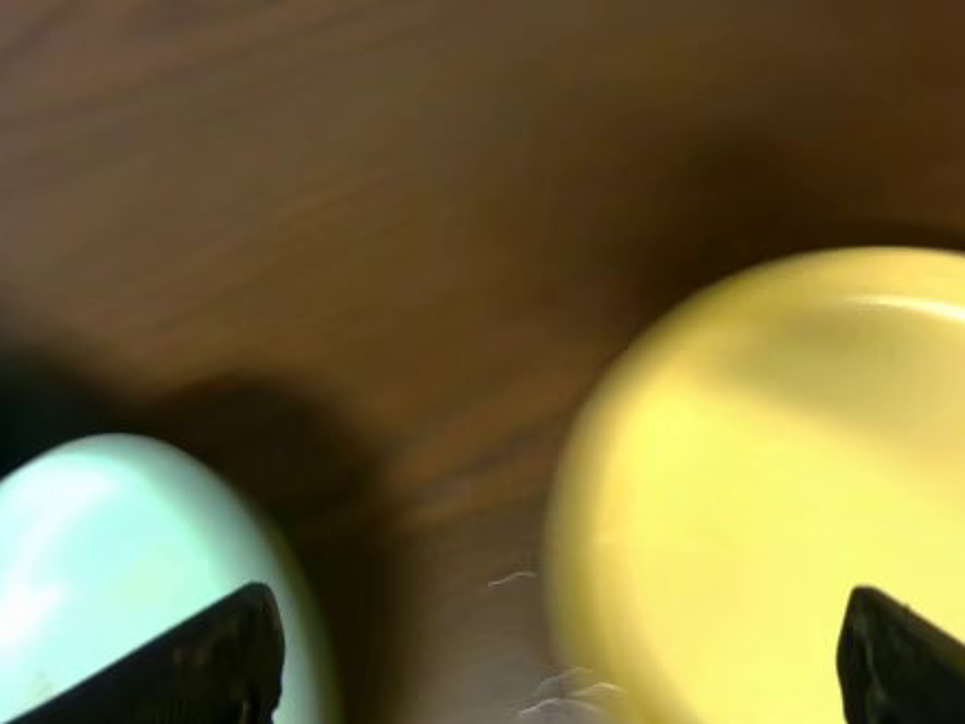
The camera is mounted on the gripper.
**Which way is the yellow plate near (887, 504) from the fingertips, left or right, and how far, in centimeters? Round it. Count right as positive.**
+10

**how much further forward from the fingertips to the yellow plate near (887, 504)
(Unit: centimeters) Round it.**
11

